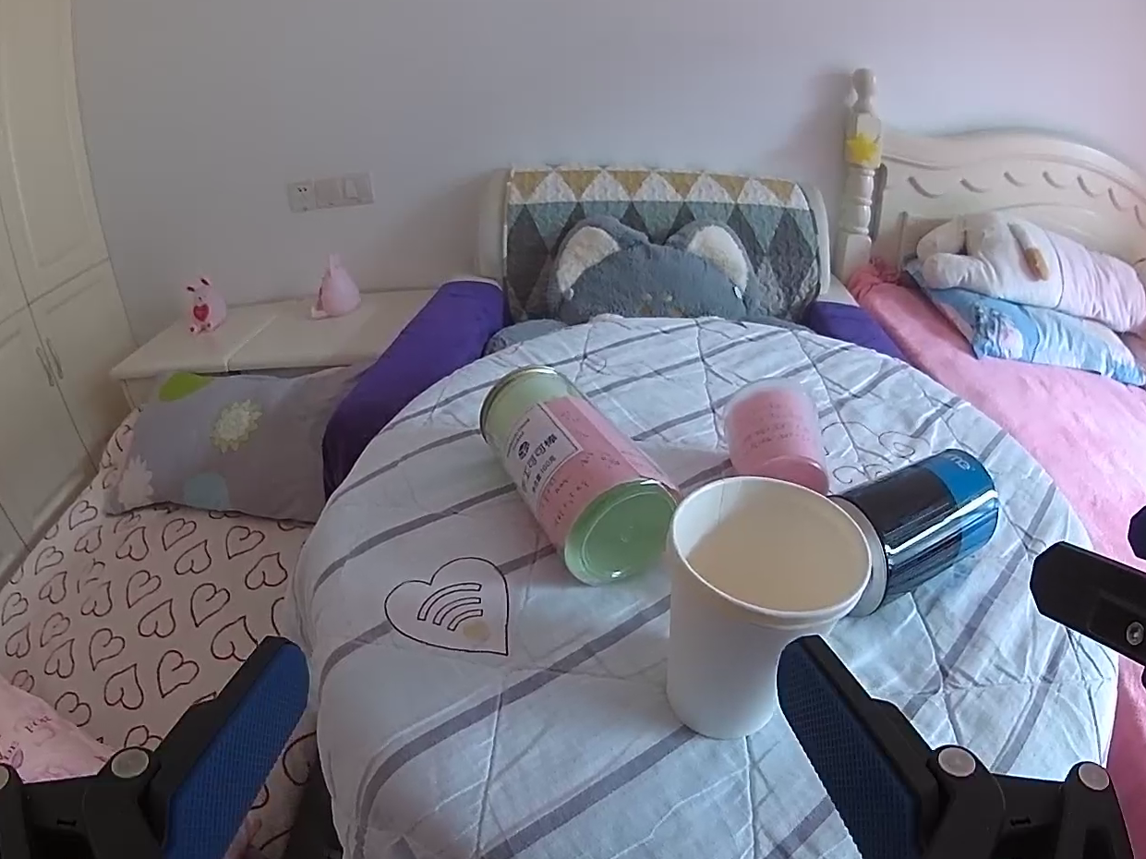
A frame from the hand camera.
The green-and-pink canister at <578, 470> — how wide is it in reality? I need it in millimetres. approx. 62 millimetres
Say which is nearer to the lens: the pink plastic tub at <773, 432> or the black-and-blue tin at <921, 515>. the black-and-blue tin
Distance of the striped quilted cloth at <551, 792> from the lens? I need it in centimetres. approx. 19.9 centimetres
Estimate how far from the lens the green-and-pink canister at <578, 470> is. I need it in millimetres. approx. 271 millimetres
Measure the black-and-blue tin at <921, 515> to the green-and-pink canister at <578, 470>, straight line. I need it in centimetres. approx. 17.5 centimetres
